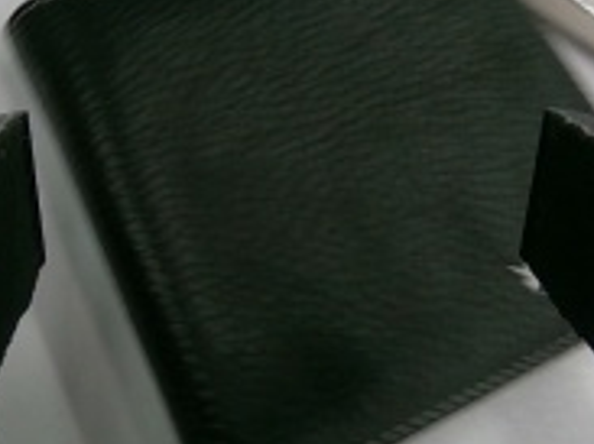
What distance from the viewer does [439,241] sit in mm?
127

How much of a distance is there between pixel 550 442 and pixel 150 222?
8.2cm

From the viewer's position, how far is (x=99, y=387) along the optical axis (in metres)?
0.11

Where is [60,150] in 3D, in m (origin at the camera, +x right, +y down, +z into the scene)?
(-0.044, -0.013, 0.128)

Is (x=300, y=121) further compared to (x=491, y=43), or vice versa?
(x=491, y=43)

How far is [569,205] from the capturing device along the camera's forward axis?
0.338 feet

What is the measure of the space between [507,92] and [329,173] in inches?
1.80

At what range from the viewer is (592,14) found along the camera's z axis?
0.18 meters

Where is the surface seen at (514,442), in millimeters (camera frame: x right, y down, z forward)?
(38, 39, 131)

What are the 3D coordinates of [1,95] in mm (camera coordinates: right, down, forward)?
(-56, -24, 128)

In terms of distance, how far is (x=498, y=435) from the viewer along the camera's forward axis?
0.429ft

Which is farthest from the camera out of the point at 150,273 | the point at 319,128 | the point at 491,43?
the point at 491,43

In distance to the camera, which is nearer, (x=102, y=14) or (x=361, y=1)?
(x=102, y=14)

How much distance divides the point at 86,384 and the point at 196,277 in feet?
0.08

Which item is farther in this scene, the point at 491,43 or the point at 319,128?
the point at 491,43

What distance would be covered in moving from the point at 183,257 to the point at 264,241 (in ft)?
0.05

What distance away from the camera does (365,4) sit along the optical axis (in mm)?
144

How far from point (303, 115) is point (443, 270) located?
3.7 cm

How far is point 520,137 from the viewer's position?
0.468ft

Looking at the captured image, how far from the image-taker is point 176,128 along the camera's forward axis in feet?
0.39

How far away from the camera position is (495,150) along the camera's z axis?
0.14 meters

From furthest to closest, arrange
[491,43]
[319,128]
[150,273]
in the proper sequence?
1. [491,43]
2. [319,128]
3. [150,273]
